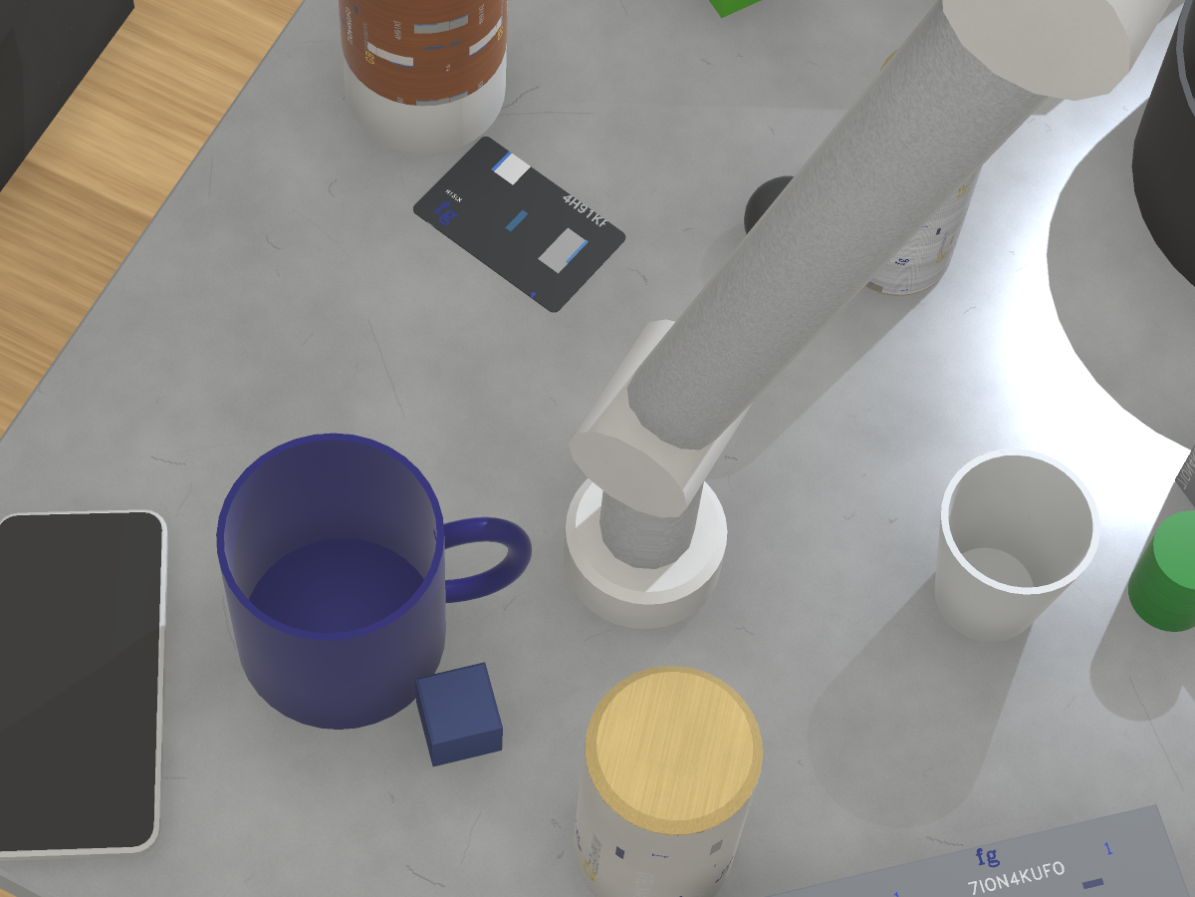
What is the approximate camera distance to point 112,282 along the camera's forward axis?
1167mm

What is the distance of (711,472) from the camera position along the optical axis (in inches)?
44.83

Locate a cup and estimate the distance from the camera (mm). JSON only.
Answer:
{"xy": [1011, 541], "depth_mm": 1116}

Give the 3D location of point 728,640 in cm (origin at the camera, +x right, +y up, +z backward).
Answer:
(5.6, -8.2, -110.4)

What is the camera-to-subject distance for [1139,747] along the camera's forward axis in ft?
3.579

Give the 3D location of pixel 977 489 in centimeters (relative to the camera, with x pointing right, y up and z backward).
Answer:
(15.9, -1.7, -108.0)

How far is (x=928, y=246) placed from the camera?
114.1 cm

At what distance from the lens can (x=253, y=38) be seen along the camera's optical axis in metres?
1.961

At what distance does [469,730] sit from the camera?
1.049 m

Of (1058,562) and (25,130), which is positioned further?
(25,130)

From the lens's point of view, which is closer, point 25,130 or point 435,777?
point 435,777

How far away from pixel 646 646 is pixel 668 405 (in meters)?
0.188

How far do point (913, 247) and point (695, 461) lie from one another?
215 mm

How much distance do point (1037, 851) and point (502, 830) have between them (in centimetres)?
21.7

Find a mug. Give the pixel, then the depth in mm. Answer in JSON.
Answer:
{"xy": [346, 571], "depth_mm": 1105}

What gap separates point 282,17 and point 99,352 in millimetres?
868

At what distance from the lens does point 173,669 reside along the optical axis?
108.6cm

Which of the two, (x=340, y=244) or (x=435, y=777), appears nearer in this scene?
(x=435, y=777)

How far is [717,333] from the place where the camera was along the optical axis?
882 millimetres
